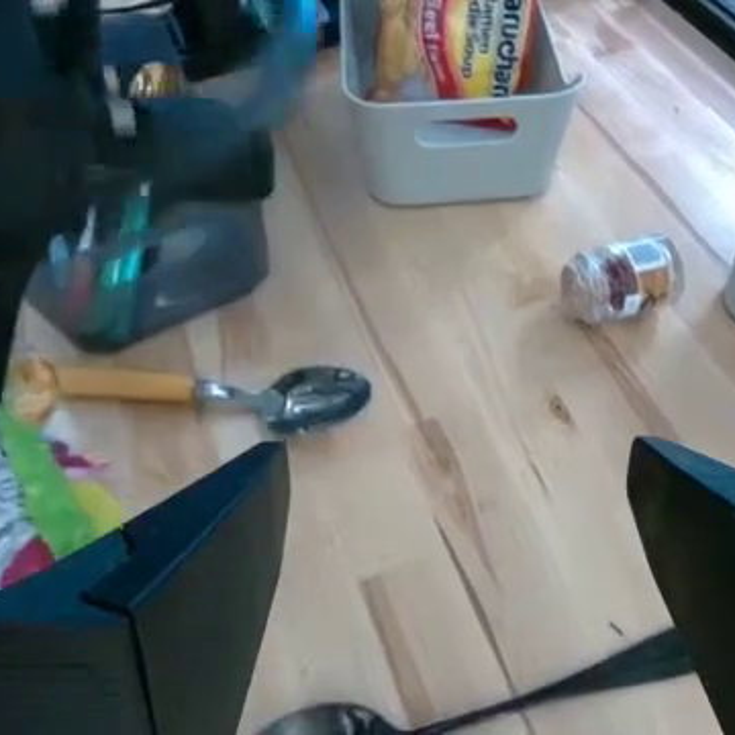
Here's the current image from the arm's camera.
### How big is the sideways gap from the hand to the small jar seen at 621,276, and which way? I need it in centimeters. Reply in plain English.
I need to move sideways to line up with the small jar seen at 621,276, and the move is 10.0 cm right.

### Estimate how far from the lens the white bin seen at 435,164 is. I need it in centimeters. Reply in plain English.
Relative to the camera, the white bin seen at 435,164 sits at a depth of 39.6 cm.

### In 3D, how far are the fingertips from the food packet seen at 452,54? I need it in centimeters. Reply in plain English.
Distance from the claw tips to the food packet seen at 452,54 is estimated at 39.6 cm.

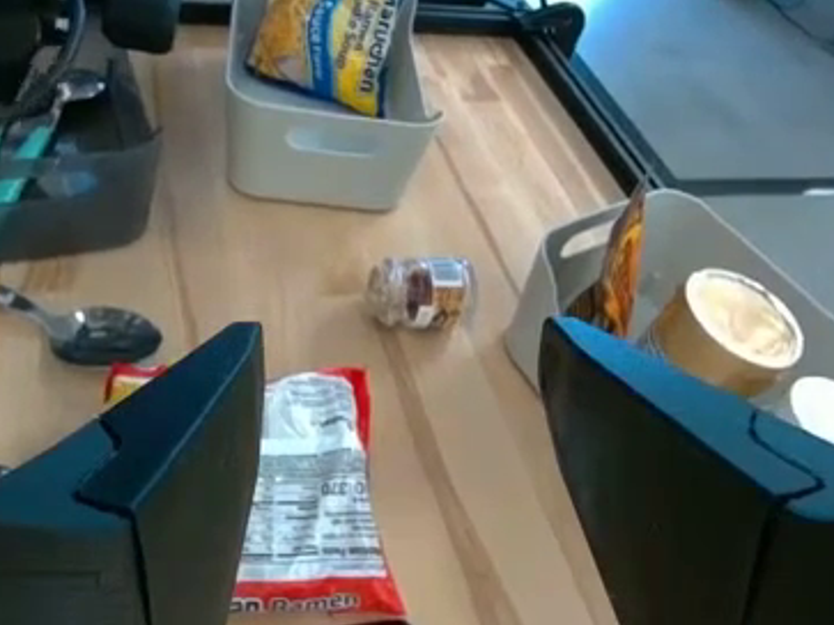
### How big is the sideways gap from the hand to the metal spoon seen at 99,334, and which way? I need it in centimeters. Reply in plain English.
I need to move sideways to line up with the metal spoon seen at 99,334, and the move is 13.8 cm left.

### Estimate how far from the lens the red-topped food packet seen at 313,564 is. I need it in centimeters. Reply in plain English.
Relative to the camera, the red-topped food packet seen at 313,564 sits at a depth of 31.2 cm.

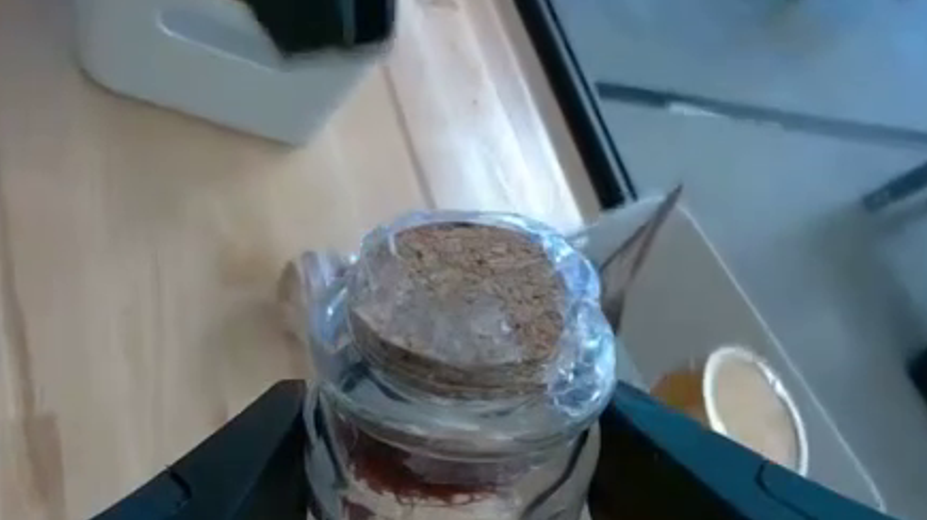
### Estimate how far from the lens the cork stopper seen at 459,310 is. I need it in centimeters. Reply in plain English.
Relative to the camera, the cork stopper seen at 459,310 sits at a depth of 8.1 cm.

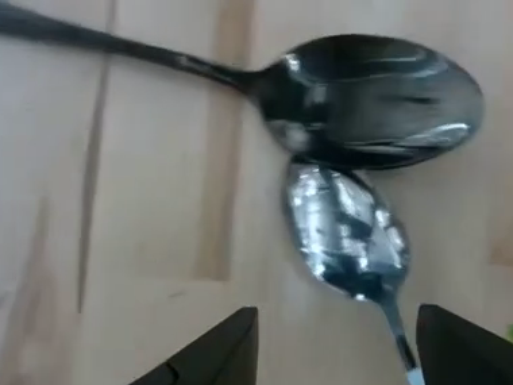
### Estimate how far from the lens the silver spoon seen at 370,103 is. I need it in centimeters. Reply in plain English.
Relative to the camera, the silver spoon seen at 370,103 sits at a depth of 12.3 cm.

